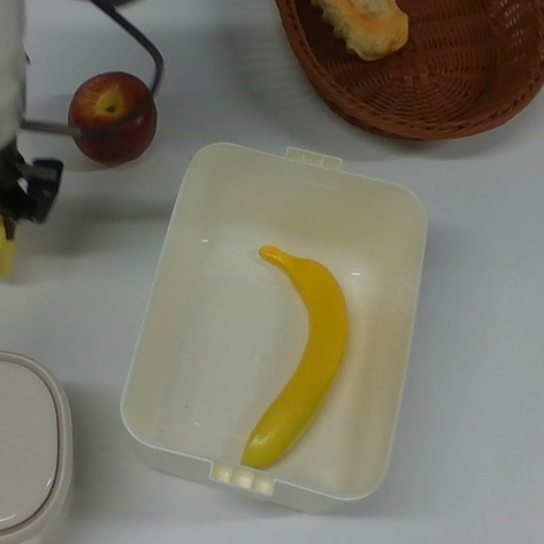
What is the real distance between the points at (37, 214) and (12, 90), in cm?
17.8
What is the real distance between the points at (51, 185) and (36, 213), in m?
0.044
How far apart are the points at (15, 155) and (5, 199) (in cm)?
6.0
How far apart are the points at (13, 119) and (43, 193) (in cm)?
11.2
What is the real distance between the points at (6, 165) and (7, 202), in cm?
6.8
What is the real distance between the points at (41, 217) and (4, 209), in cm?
3.1
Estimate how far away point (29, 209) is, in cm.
79.1
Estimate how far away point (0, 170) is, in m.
0.706
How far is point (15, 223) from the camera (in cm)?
81.6
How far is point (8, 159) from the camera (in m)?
0.707
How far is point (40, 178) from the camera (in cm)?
74.9
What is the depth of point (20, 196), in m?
0.797
